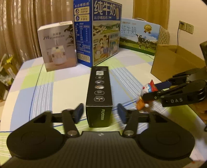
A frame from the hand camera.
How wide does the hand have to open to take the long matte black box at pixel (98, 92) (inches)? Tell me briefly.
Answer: The long matte black box at pixel (98, 92) has a width of 1.6 in.
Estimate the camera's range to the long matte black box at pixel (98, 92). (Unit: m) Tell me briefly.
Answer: The long matte black box at pixel (98, 92) sits 0.159 m from the camera.
